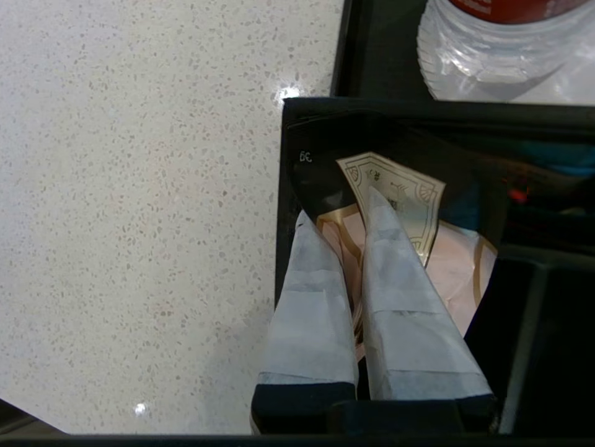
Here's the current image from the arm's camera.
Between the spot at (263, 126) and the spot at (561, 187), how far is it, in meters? Close to 0.170 meters.
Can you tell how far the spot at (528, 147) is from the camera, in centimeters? I'd estimate 11.0 centimeters.
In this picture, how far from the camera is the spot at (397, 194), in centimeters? About 12.1 centimeters from the camera.
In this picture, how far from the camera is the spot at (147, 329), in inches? The depth is 10.9 inches.
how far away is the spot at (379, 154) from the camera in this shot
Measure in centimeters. Its depth is about 12.0 centimeters.
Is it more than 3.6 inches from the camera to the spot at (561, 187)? yep
